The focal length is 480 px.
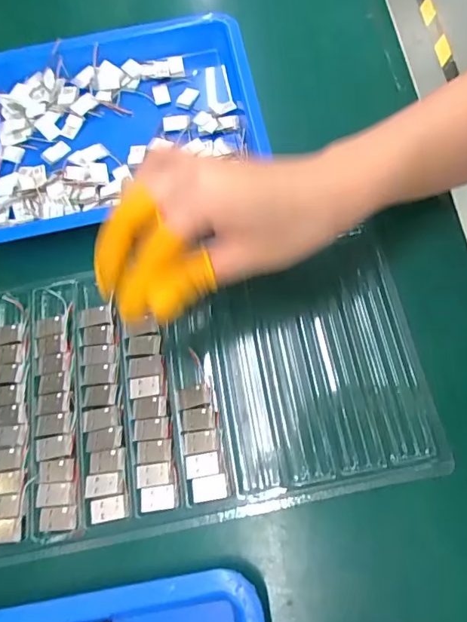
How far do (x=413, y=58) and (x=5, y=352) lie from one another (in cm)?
139.4

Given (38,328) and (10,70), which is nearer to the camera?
(38,328)

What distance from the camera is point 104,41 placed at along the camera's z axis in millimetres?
370

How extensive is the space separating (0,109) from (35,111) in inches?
1.00

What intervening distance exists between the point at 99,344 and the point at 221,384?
0.08 m

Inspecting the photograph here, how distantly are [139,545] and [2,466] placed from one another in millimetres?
90

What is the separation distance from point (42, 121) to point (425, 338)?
0.33 meters

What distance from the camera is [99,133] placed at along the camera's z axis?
36.3 cm

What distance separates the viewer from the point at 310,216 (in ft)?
0.77

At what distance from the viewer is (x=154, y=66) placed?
378 millimetres

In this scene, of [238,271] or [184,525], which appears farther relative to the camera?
[184,525]

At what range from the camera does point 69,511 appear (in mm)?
276

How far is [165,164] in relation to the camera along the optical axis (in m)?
0.26

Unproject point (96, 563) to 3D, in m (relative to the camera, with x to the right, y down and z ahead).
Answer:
(-0.073, 0.137, 0.277)

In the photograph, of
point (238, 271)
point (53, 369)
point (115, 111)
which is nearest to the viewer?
point (238, 271)

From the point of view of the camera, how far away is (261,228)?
23.3 centimetres

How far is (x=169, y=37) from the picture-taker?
37.2 centimetres

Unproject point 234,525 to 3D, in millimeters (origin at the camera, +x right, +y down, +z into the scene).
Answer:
(1, 117, 273)

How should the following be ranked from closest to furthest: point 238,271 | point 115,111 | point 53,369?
point 238,271 → point 53,369 → point 115,111

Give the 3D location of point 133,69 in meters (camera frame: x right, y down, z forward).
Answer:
(-0.080, -0.196, 0.378)

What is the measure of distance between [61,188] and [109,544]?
22.9cm

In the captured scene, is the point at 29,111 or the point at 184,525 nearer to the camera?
the point at 184,525

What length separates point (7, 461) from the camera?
0.29 metres
